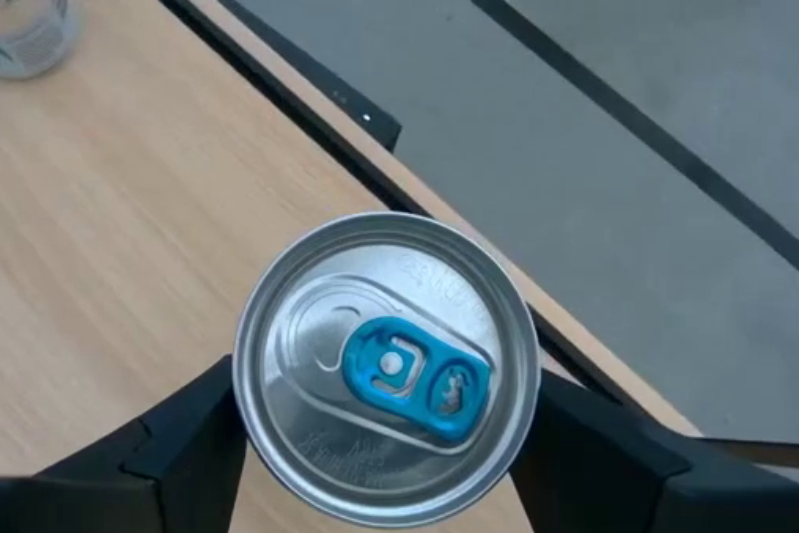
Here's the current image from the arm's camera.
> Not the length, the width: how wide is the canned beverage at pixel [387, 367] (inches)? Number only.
2.1
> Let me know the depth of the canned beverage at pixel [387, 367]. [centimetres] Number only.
8.8
